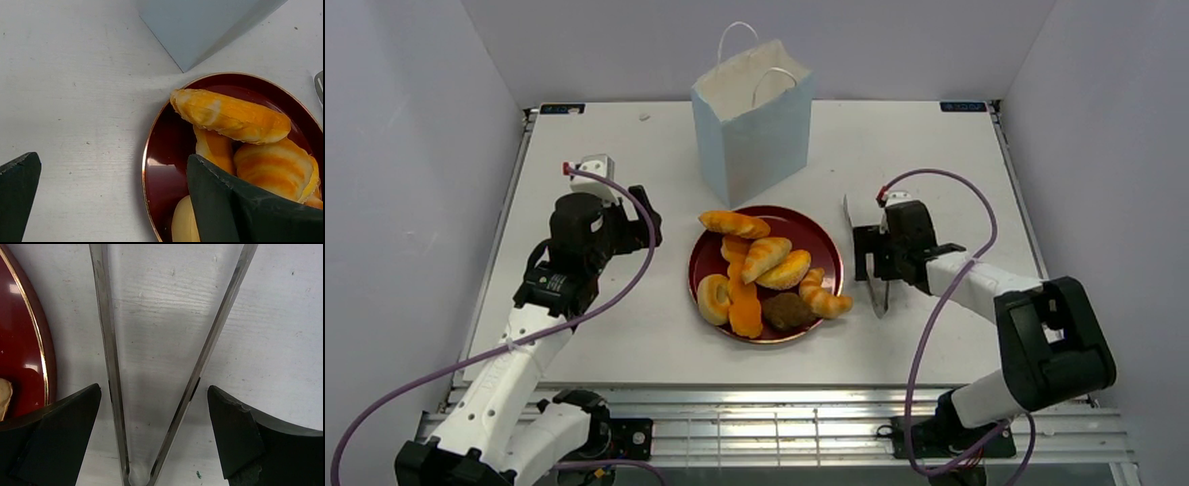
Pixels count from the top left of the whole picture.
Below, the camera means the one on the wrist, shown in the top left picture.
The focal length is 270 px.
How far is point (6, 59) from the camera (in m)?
0.346
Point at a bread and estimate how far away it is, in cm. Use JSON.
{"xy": [229, 115], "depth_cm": 25.3}
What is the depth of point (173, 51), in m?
0.389
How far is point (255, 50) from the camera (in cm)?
44.2
